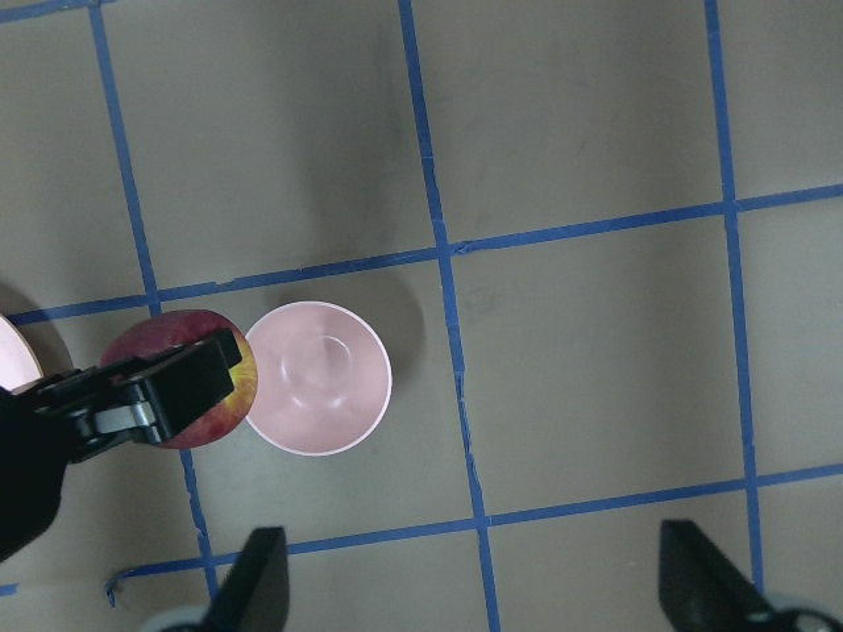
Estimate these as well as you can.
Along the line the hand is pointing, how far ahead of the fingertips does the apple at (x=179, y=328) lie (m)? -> around 0.165 m
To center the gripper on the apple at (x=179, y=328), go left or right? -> left
